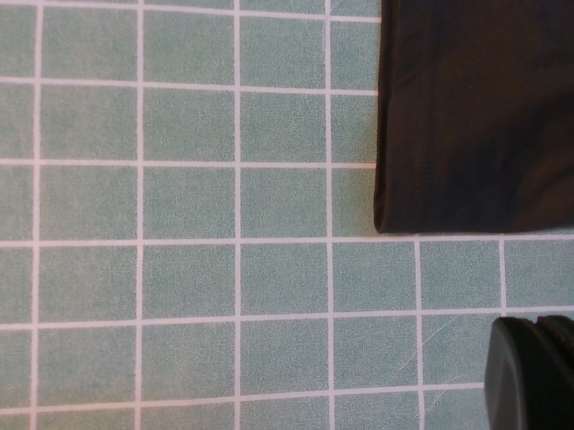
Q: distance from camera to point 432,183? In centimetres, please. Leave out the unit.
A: 28.5
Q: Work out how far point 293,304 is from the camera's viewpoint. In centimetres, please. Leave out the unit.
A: 27.8
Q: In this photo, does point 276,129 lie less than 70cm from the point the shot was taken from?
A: yes
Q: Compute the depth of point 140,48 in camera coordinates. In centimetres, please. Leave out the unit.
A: 28.1
